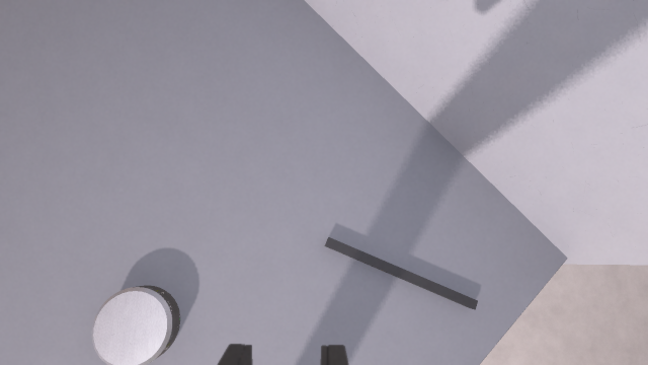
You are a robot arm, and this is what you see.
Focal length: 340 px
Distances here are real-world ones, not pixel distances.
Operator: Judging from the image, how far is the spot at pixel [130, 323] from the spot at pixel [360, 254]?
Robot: 271 mm
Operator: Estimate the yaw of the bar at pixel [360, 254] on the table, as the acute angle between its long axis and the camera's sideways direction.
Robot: 23°
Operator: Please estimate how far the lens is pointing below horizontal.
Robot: 76°
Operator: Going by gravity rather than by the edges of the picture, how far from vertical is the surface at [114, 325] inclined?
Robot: 90°
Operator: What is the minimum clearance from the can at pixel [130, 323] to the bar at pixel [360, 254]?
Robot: 189 mm
